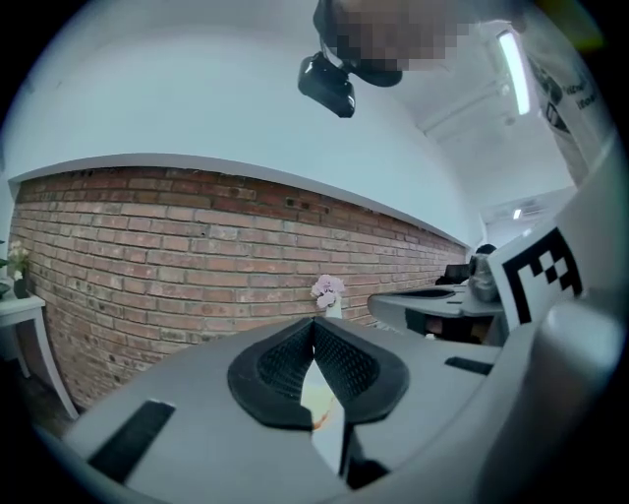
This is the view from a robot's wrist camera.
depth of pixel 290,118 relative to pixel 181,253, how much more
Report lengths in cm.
around 7.2 centimetres
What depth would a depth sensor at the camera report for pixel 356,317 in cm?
around 73.7 centimetres
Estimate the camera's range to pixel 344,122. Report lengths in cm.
around 65.3 centimetres
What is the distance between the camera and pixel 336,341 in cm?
around 8.0 centimetres
